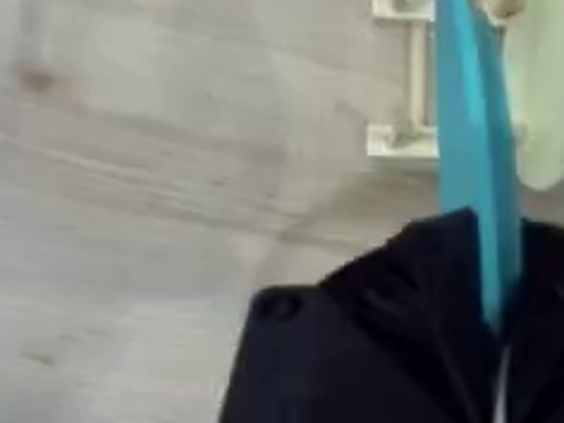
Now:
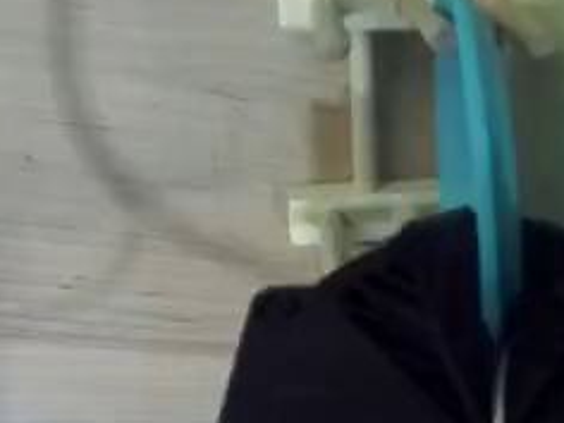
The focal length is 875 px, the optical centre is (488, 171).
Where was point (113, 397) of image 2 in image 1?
[235, 270]
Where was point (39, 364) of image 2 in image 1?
[191, 239]
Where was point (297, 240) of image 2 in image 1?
[371, 151]
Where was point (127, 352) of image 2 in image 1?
[249, 237]
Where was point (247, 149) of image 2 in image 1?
[343, 101]
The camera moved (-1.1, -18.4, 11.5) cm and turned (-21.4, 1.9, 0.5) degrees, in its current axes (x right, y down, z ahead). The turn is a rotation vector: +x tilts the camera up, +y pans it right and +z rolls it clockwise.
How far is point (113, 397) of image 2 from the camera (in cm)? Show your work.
In image 1: (235, 270)
Lens distortion: small
Corrected for the turn = (235, 270) rotated by (21.4, -1.9, -0.5) degrees = (195, -61)
Parallax in y = -61 - 397 = -458 px
Pixels from centre = -61 - 171 = -232 px
Depth = (focal length * move down - pixels from centre * move ahead) / parallax = (875 * (-18.4) - (-232) * 11.5) / (-458) = (-16100 - (-2668)) / (-458) = -13432 / (-458) = 29.3 cm
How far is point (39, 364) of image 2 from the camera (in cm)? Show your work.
In image 1: (191, 239)
Lens distortion: small
Corrected for the turn = (191, 239) rotated by (21.4, -1.9, -0.5) degrees = (144, -94)
Parallax in y = -94 - 364 = -458 px
Pixels from centre = -94 - 171 = -265 px
Depth = (focal length * move down - pixels from centre * move ahead) / parallax = (875 * (-18.4) - (-265) * 11.5) / (-458) = (-16100 - (-3047.5)) / (-458) = -13052.5 / (-458) = 28.5 cm
